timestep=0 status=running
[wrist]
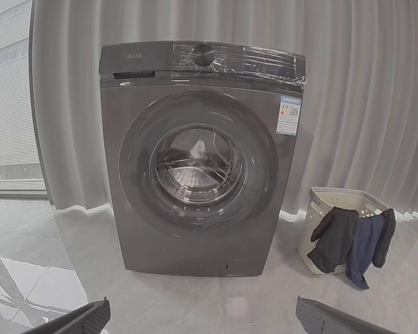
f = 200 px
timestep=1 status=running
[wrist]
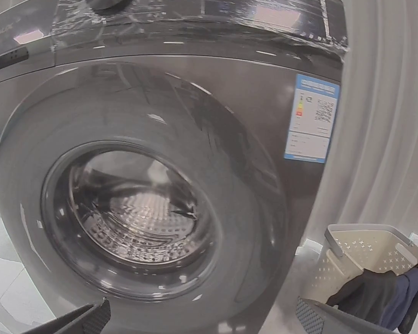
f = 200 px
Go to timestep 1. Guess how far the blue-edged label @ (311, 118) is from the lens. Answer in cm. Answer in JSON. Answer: {"result_cm": 24.8}
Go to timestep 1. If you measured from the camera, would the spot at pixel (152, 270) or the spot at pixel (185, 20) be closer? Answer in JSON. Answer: {"result": "spot at pixel (185, 20)"}
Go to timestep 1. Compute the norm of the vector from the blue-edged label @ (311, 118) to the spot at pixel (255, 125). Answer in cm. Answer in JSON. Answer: {"result_cm": 7.7}
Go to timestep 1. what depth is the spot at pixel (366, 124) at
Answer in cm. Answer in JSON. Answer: {"result_cm": 78.8}
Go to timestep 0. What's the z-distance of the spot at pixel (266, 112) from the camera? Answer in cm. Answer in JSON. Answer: {"result_cm": 56.9}
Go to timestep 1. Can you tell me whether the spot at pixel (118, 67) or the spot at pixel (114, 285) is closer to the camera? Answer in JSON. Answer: {"result": "spot at pixel (118, 67)"}
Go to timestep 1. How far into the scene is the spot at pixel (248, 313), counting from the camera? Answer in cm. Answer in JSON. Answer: {"result_cm": 36.3}
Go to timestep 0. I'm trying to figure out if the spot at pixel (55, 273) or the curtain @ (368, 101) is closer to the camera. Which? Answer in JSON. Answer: {"result": "spot at pixel (55, 273)"}
